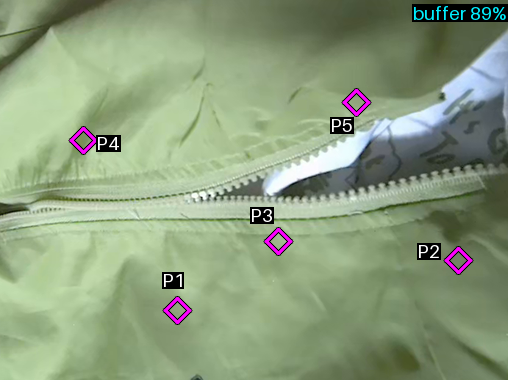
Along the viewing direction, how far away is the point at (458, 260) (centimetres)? 19.6 centimetres
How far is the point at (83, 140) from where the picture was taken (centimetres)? 21.9 centimetres
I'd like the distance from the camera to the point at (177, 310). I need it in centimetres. 24.6 centimetres
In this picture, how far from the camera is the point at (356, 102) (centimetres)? 15.8 centimetres
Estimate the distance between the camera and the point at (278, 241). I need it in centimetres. 22.2 centimetres
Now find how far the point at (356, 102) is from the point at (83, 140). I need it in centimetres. 12.2 centimetres
